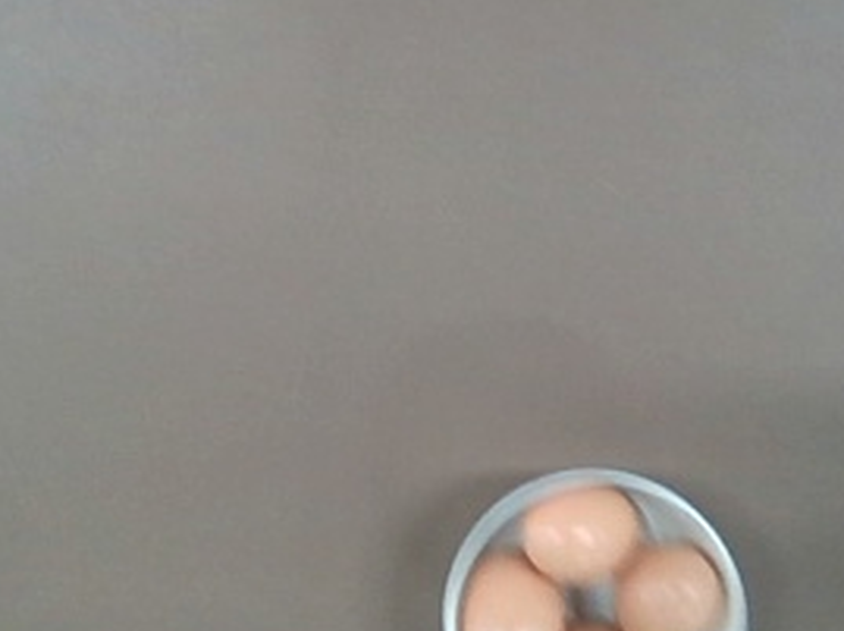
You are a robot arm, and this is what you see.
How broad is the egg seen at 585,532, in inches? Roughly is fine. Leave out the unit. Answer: 2
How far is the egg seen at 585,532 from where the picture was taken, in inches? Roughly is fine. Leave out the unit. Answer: 19
